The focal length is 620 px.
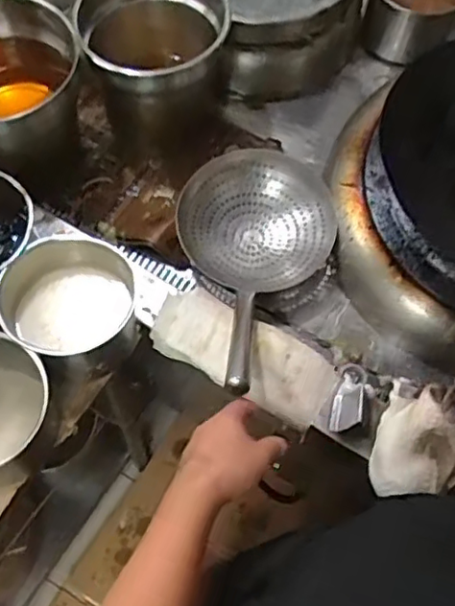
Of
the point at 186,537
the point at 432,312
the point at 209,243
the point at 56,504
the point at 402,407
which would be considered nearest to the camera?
the point at 186,537

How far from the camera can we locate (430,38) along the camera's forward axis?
1.047m

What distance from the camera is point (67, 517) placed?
125.6cm

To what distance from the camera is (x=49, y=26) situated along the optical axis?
34.14 inches

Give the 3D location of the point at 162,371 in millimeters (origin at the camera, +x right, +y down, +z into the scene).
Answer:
(-114, 121, 1072)

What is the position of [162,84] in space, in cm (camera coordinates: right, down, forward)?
(-9.0, -29.7, 86.5)

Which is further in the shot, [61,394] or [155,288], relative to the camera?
[155,288]

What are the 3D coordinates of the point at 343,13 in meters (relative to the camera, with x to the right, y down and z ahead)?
(0.172, -0.434, 0.977)

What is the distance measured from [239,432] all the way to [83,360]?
0.290m

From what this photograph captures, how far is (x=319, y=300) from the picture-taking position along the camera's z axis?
90.3cm

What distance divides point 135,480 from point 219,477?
0.937m

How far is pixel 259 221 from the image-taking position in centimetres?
94.1

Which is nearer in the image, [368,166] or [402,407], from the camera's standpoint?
[402,407]

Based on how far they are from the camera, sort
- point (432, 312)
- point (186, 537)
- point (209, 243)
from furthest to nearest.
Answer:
point (209, 243) → point (432, 312) → point (186, 537)

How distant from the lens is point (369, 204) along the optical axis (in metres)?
0.871

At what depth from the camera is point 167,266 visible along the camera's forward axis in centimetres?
93.1

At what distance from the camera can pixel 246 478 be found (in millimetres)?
519

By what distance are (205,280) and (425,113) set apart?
39.1 centimetres

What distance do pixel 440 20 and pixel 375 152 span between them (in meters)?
0.295

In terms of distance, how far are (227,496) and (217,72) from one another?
0.656 m

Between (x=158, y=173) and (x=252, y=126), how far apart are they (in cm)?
17.6

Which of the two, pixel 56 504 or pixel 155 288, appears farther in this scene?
pixel 56 504

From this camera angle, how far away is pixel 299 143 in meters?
0.997
